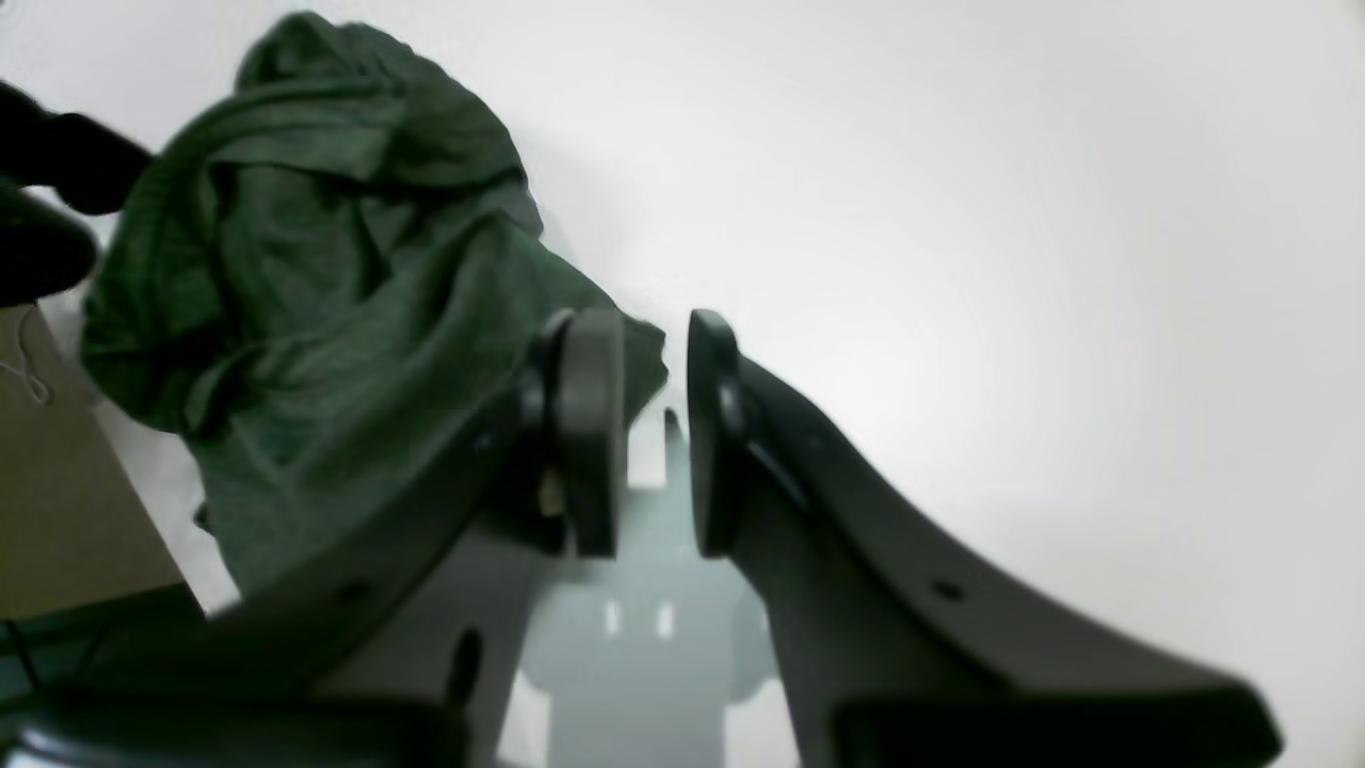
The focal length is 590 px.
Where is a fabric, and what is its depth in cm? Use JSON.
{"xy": [328, 289], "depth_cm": 20.2}
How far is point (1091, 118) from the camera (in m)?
0.210
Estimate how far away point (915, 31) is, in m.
0.225
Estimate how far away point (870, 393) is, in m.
0.212
